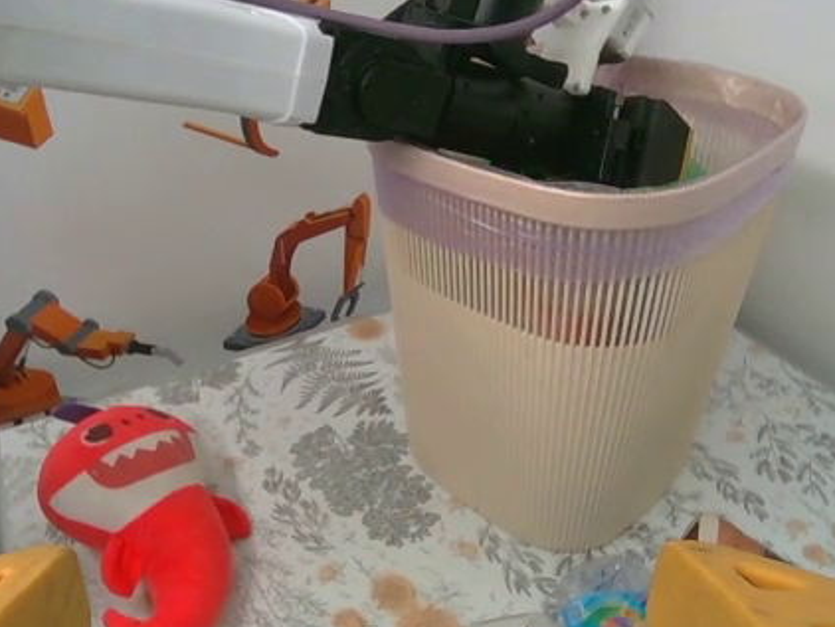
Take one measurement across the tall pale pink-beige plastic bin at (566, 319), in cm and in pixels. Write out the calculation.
Real size ≈ 25.0 cm
Opposite edges: (381, 219), (728, 340)
Apparent size = sqrt((728 - 381)^2 + (340 - 219)^2) = 367 px
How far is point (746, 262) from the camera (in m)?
0.490
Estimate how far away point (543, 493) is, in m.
0.550
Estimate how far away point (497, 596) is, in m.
0.549
